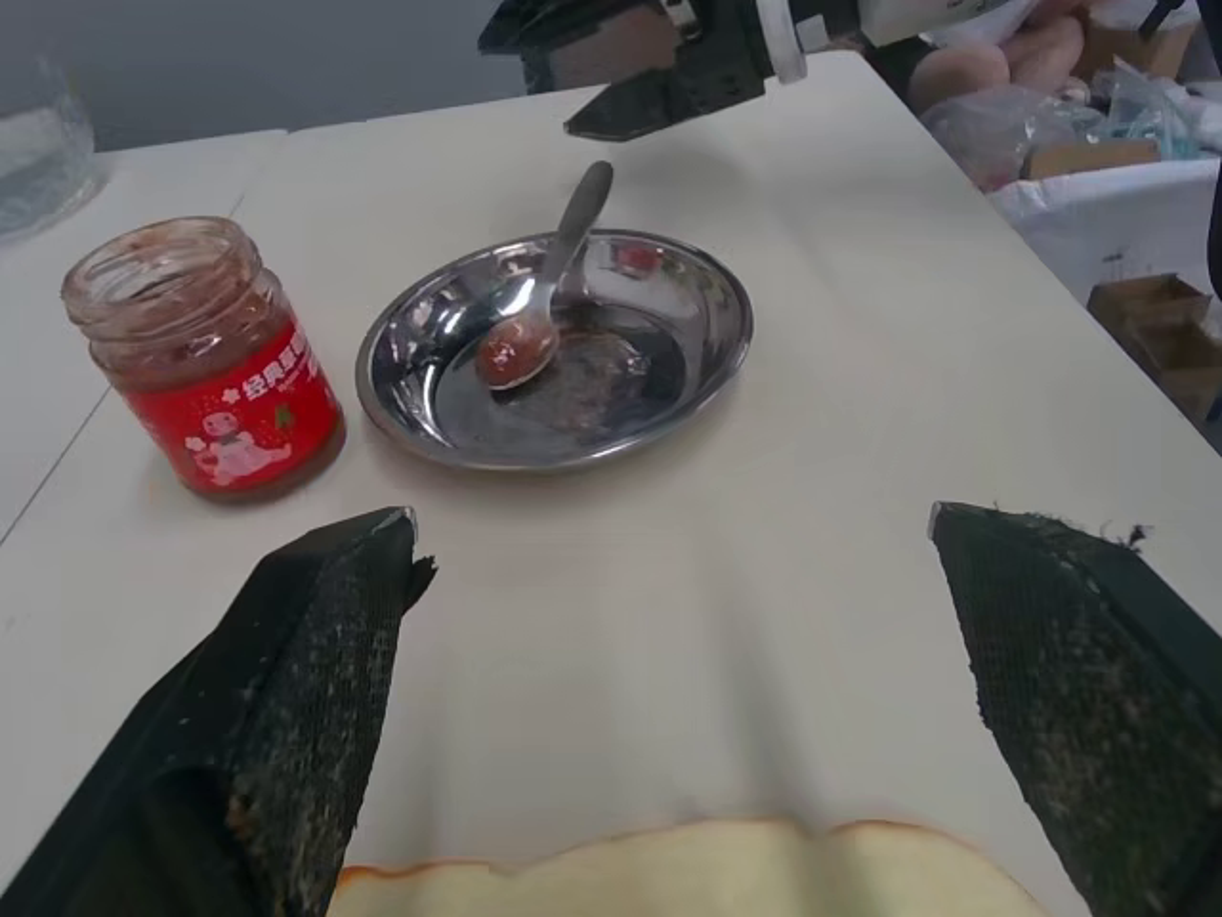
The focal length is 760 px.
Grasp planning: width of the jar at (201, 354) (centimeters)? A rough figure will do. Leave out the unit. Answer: 6
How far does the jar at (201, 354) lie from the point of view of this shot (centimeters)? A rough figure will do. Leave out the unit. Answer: 22
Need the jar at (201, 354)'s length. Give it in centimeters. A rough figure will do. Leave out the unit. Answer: 9
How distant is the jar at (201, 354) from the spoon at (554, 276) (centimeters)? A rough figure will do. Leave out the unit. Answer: 14
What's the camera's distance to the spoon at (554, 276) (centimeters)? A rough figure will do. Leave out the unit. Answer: 31
